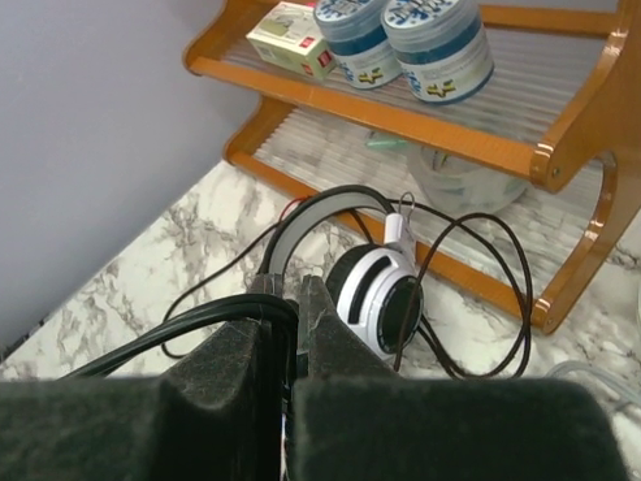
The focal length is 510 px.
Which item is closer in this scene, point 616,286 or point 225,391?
point 225,391

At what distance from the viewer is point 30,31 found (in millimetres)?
604

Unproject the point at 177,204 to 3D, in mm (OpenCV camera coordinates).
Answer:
(-214, -54, 759)

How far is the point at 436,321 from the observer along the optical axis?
0.460 metres

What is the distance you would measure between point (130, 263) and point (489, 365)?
20.62 inches

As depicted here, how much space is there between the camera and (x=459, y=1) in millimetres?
326

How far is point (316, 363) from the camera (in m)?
0.082

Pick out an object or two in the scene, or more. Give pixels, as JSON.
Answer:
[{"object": "cable", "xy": [187, 323]}]

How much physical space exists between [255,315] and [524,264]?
367 millimetres

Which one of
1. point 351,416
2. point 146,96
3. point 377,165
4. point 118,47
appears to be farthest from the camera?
point 146,96

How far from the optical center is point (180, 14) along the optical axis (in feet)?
2.229

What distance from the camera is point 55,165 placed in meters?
0.700

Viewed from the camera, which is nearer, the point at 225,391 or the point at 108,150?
the point at 225,391

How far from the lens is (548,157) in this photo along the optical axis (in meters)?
0.293

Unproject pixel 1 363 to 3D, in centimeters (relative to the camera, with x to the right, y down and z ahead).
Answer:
(-47.2, 18.2, 75.5)

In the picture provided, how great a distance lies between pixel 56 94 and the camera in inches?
25.75

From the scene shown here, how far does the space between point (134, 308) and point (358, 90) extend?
0.425 meters

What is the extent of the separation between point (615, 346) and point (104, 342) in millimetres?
577
